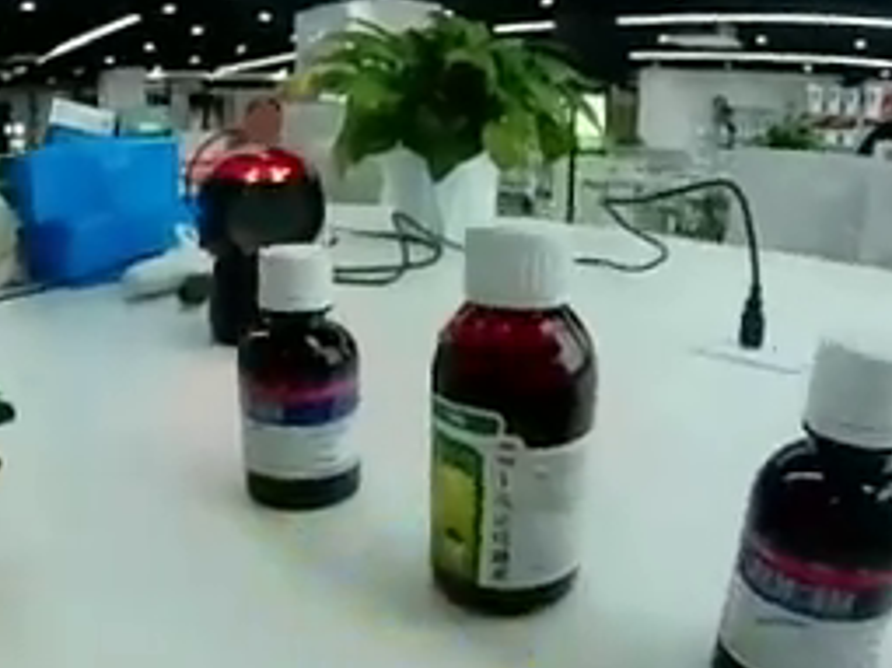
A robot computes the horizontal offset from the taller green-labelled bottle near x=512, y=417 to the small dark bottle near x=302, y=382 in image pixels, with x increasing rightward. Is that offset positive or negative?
negative
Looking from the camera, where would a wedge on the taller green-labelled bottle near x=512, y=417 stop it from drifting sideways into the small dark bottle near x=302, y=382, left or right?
left
